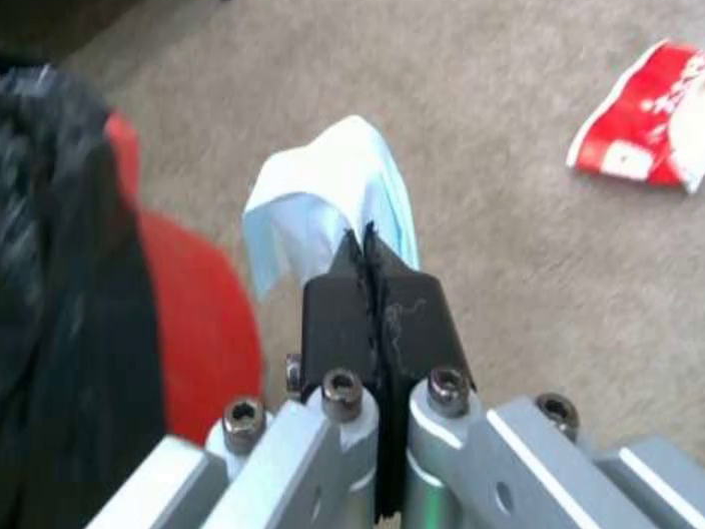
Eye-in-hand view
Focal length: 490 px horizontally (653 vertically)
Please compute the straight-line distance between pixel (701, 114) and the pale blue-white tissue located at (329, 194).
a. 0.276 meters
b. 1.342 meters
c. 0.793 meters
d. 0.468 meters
d
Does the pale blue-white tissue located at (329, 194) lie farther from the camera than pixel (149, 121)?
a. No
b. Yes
a
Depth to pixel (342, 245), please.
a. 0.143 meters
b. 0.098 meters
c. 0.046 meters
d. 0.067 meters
a
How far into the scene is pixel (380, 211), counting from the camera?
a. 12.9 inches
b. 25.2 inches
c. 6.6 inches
c
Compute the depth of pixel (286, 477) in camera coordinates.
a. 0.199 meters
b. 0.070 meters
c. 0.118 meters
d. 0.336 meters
b
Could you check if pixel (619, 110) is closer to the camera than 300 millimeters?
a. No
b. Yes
a
